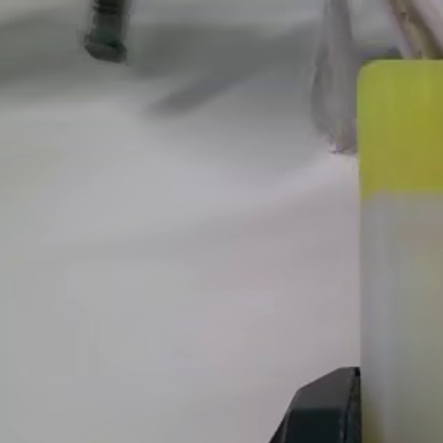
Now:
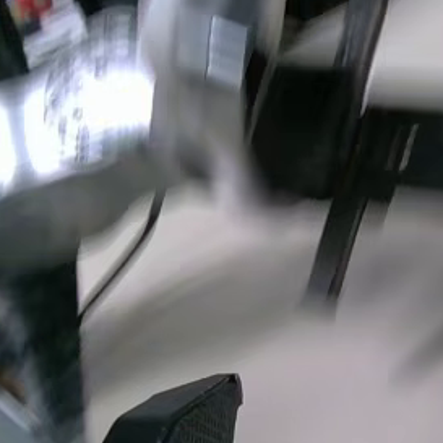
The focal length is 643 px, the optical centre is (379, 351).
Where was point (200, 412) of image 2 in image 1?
on the gripper
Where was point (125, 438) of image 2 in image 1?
on the gripper
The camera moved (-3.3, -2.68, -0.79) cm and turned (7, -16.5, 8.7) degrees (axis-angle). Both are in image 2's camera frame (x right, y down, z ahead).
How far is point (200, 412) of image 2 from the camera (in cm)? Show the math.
In image 1: it moves with the camera, so can't triangulate
Estimated depth: about 8.4 cm
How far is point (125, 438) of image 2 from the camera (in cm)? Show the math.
In image 1: it moves with the camera, so can't triangulate
Estimated depth: about 7.3 cm
